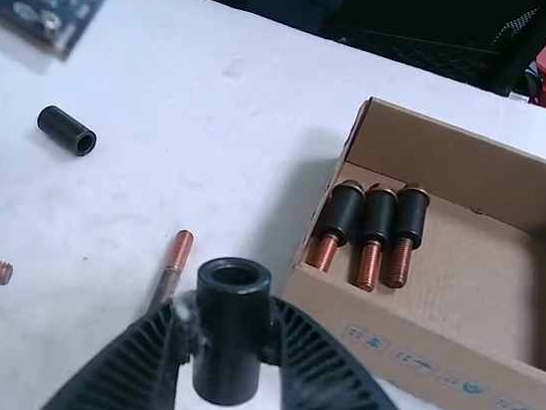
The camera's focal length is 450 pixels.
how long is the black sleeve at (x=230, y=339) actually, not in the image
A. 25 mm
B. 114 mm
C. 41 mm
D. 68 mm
C

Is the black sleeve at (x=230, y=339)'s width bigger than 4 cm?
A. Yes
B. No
B

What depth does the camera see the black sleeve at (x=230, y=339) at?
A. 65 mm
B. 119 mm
B

